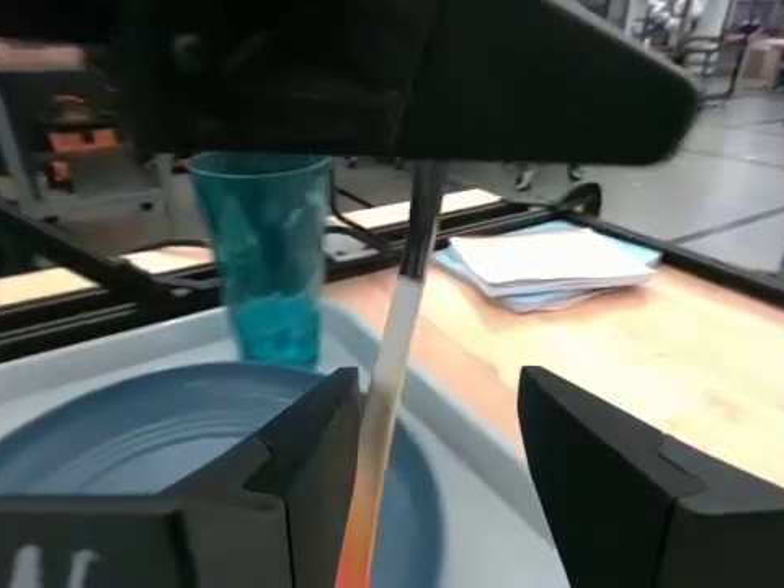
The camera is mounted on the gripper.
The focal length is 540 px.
The silver shaft at 417,232 is the target. Does the cup at 263,244 need to go farther from the camera or closer to it to reach it? Answer with one word. Return JSON. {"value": "closer"}
For the cup at 263,244, the stationary target, which direction must the silver shaft at 417,232 be moved horizontally in the image? Return JSON. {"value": "left"}
Up or down: which image direction moves the gripper away from the silver shaft at 417,232? Return JSON. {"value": "down"}
